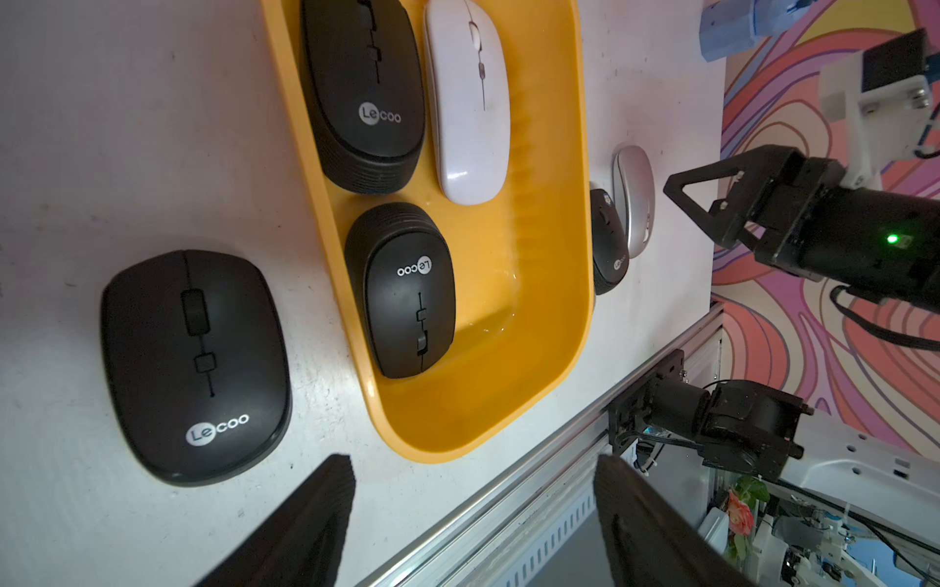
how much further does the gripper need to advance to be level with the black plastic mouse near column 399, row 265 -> 96 millimeters.
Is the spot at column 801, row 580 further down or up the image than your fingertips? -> Down.
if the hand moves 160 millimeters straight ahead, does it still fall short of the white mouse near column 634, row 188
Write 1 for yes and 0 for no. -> 1
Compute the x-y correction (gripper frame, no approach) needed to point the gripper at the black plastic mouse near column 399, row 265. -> Left 37 millimeters, up 21 millimeters.
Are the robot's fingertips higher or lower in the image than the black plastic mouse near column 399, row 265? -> Lower.
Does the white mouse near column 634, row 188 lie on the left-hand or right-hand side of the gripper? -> Right.
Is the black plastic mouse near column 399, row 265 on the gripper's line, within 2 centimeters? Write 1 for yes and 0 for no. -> 0
